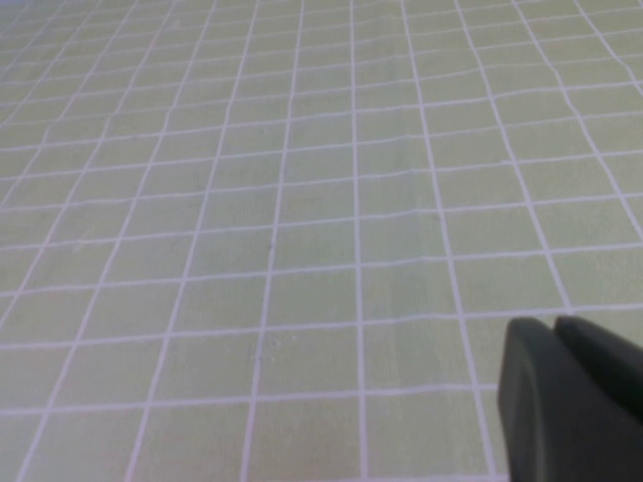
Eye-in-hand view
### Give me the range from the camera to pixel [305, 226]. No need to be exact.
0.39 m

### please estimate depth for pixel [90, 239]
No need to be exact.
0.40 m

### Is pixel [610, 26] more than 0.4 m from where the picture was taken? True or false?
True

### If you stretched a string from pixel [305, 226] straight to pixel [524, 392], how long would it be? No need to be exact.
0.29 m

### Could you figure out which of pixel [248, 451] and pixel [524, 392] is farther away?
Pixel [248, 451]

